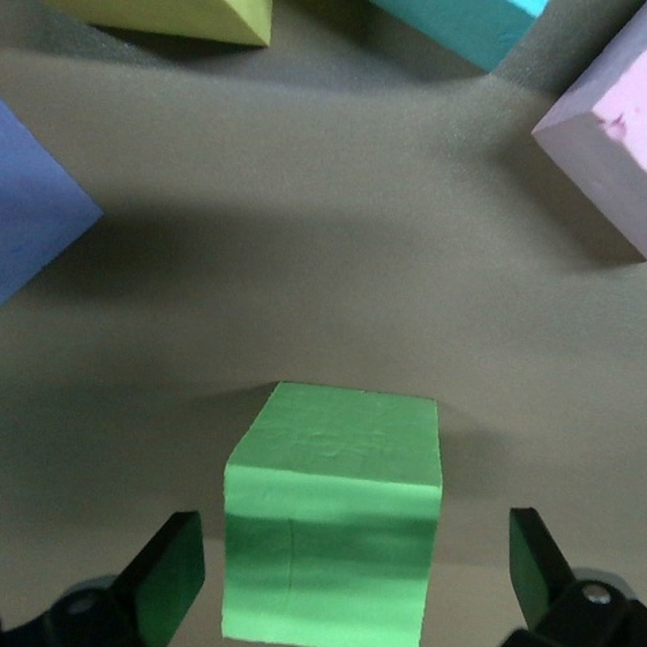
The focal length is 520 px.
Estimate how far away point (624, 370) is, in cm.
19.5
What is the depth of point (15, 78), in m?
0.169
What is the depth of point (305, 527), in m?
0.142
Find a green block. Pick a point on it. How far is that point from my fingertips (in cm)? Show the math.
Where the fingertips would meet: at (357, 515), depth: about 16.4 cm
Green block: at (332, 491), depth: about 14.0 cm
Forward = object depth - fingertip depth = 14.0 - 16.4 = -2.4 cm
Right of the fingertips: about -0.5 cm
Down from the fingertips: about -1.5 cm
Total distance = sqrt(forward^2 + right^2 + down^2) = sqrt((-2.4)^2 + (-0.5)^2 + (-1.5)^2) = 2.9 cm
